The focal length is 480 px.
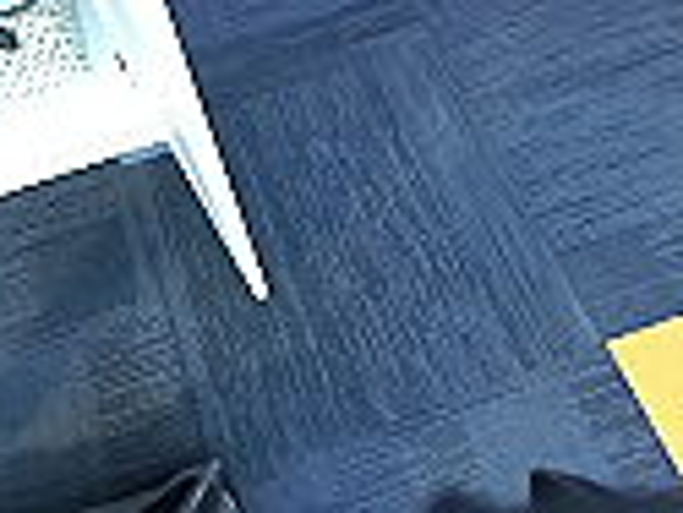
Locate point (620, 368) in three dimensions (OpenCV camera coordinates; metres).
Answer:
(0.414, 0.168, 0.749)

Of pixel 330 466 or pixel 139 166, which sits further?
pixel 139 166

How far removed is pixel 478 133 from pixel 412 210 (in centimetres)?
19.4

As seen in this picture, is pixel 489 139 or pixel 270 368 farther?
pixel 489 139

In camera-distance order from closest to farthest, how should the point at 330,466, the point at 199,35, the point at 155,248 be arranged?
the point at 330,466
the point at 155,248
the point at 199,35

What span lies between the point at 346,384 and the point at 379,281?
175 millimetres

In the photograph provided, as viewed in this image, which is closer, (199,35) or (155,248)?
(155,248)

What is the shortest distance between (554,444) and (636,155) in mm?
515

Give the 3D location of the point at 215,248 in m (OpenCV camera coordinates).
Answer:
(-0.214, -0.014, 0.796)

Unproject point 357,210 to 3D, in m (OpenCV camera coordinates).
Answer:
(0.027, -0.080, 0.830)

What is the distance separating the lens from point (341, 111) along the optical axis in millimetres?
895

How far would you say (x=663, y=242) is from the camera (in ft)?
2.69

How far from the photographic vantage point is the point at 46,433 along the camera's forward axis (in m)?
0.69

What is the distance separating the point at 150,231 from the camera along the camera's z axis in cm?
80.8

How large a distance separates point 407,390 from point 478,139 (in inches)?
18.16

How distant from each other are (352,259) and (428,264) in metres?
0.12

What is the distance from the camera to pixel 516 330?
0.77 metres

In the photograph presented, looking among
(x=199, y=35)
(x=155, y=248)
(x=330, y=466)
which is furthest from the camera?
(x=199, y=35)

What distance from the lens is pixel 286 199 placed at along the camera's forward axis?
83.4 cm

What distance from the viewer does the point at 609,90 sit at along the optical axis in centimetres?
91.7

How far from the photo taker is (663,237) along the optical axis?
2.697 ft

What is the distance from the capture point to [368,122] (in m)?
0.89

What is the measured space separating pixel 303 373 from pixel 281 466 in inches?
5.41
